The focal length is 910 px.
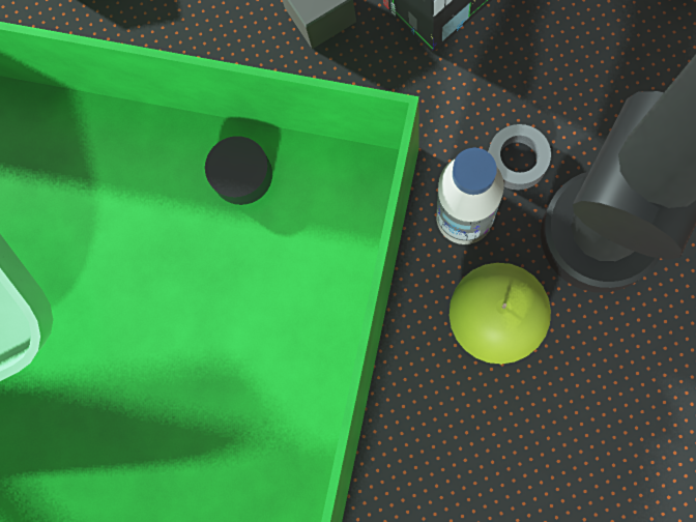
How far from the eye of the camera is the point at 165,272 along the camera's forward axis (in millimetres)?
765

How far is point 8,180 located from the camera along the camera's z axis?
31.13 inches

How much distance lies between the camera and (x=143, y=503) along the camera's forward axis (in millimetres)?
732

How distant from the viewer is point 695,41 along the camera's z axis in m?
0.769

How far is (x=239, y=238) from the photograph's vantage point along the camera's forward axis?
765 mm

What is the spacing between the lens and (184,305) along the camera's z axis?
29.88 inches

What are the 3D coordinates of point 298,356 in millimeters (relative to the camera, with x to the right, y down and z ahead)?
(-40, 78, 744)

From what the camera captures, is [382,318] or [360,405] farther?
[382,318]

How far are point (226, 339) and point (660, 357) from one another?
352 millimetres

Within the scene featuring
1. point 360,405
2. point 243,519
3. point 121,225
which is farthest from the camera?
point 121,225

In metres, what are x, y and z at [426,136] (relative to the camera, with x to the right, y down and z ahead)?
(0.066, -0.106, 0.772)

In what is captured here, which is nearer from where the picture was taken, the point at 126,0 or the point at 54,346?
the point at 54,346

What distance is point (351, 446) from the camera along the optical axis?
0.666m

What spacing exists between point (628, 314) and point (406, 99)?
25.6cm

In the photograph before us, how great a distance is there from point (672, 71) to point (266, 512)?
497 millimetres

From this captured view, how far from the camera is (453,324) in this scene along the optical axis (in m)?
0.696

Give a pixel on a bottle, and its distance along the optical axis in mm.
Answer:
[468, 196], 635 mm

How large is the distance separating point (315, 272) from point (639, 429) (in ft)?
0.948

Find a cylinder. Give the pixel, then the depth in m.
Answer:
(238, 170), 0.749 m
